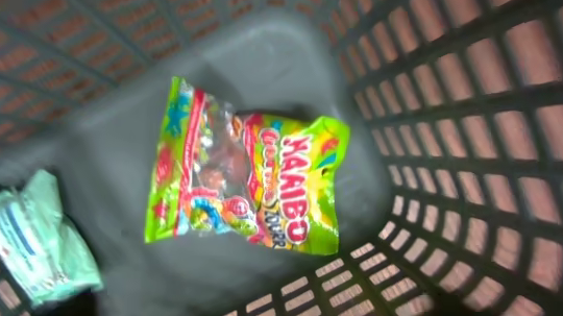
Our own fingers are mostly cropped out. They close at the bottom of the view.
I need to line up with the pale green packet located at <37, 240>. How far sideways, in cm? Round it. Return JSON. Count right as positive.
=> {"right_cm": -19}
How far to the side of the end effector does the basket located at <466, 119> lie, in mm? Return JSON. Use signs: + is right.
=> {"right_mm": 112}
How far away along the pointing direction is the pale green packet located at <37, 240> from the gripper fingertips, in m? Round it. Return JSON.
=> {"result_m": 0.16}
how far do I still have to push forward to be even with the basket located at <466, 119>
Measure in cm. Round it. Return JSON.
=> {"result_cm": 11}
